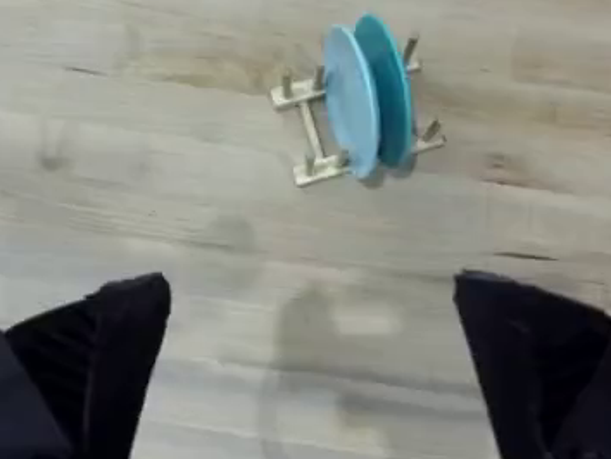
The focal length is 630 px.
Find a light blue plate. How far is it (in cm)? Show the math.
Pixel: (352, 90)
Edge pixels: (341, 27), (362, 176)
Size in pixels = √((362 - 341)² + (176 - 27)²) = 150 px
Real size ≈ 10.7 cm
Distance from the camera = focal length × real size / size in pixels = 630 × 10.7 / 150 = 44.9 cm
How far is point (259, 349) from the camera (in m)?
0.519
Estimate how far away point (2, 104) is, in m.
0.535
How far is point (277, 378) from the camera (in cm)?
51.7
